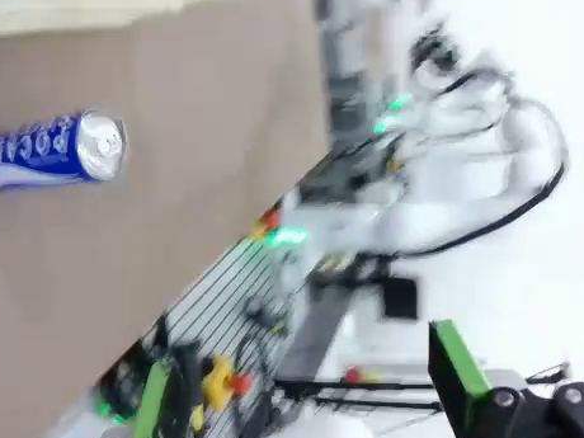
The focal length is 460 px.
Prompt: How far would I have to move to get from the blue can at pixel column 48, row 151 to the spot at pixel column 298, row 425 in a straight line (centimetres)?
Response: 38.0

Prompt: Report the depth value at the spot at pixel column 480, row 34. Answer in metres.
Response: 4.115

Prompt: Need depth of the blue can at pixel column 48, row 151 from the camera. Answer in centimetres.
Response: 29.1

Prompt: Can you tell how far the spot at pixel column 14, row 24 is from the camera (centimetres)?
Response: 32.0

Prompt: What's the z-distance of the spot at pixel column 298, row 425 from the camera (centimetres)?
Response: 47.7

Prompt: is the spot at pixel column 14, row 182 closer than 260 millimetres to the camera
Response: no

